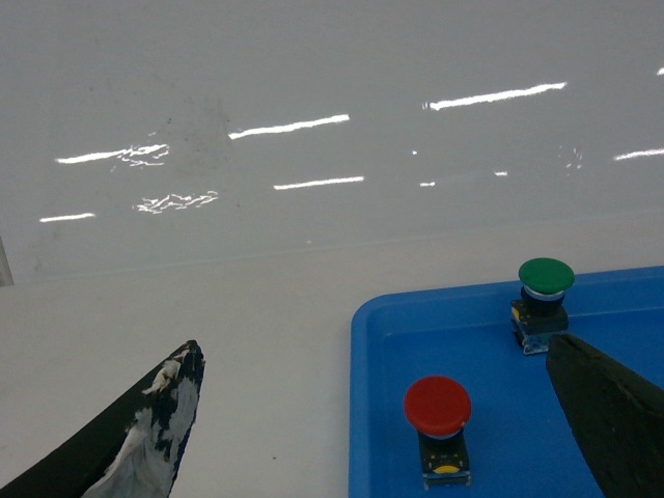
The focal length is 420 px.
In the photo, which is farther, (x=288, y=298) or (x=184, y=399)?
(x=288, y=298)

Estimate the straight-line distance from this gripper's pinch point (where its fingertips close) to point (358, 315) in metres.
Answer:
0.275

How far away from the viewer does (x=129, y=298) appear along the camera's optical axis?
0.518 metres

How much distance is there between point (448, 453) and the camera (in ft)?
0.806

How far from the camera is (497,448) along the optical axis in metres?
0.280

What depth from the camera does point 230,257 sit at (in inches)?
22.11

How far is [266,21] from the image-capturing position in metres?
0.490

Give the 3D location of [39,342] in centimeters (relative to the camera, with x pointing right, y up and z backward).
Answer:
(-34.2, -9.9, -47.2)

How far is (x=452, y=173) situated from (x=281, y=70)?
244 mm

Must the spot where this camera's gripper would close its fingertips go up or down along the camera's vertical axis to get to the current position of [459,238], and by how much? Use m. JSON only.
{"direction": "up", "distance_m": 0.046}

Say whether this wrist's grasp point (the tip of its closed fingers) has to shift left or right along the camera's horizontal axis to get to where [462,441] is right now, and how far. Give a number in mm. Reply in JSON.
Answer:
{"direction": "right", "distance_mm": 65}

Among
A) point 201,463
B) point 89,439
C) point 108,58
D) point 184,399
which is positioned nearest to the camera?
point 89,439

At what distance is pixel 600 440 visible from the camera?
84mm

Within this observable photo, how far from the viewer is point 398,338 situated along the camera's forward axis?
0.380 m

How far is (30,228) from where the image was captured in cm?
58.0

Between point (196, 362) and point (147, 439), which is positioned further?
point (196, 362)

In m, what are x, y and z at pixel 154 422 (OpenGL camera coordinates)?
(-0.034, -0.031, -0.076)

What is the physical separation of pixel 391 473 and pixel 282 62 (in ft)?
1.489

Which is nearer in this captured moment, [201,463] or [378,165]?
[201,463]

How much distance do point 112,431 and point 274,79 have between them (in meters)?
0.505

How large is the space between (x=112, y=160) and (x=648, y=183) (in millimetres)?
674

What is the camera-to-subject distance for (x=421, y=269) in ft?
1.545

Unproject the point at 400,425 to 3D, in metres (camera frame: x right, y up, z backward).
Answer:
(0.045, -0.125, -0.307)

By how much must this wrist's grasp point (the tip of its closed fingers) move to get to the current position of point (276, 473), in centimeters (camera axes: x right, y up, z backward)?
(-5.4, -13.3, -19.6)

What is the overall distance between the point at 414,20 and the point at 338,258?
0.291 m

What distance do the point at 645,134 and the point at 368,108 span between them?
32.7 centimetres

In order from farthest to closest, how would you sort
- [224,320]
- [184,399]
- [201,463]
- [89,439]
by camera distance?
[224,320] → [201,463] → [184,399] → [89,439]
